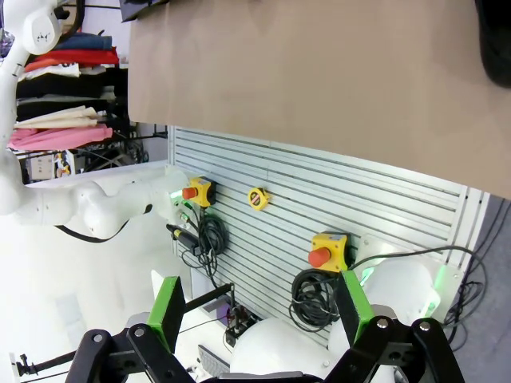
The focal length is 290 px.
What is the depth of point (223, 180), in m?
0.909
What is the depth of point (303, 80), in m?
0.481
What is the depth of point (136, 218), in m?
2.034
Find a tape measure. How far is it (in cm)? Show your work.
Pixel: (258, 195)
Edges: (250, 190), (265, 206)
Size in the image = √((265 − 250)² + (206 − 190)²) = 22 px
Actual size ≈ 6.2 cm
Distance from the camera = focal length × actual size ÷ size in the image = 290 × 6.2 ÷ 22 = 81.7 cm
